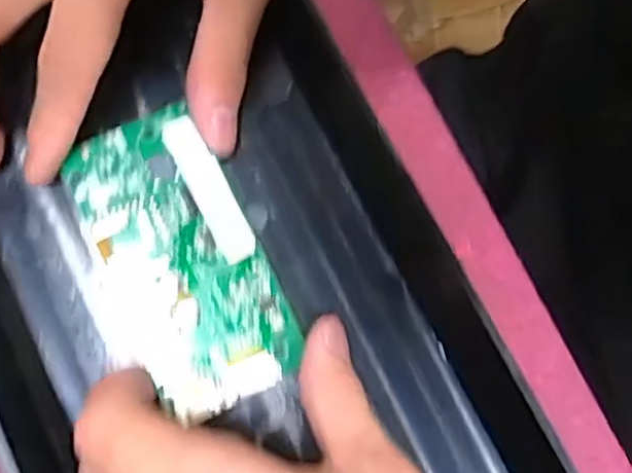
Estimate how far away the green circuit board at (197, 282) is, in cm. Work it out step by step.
Endpoints: (99, 133), (236, 404)
True span ≈ 9.7 cm
Span in pixels = √((236 − 99)² + (404 − 133)²) = 304 px
Focal length ≈ 720 px
Distance from the camera = focal length × true span / span in pixels = 720 × 9.7 / 304 = 23.0 cm
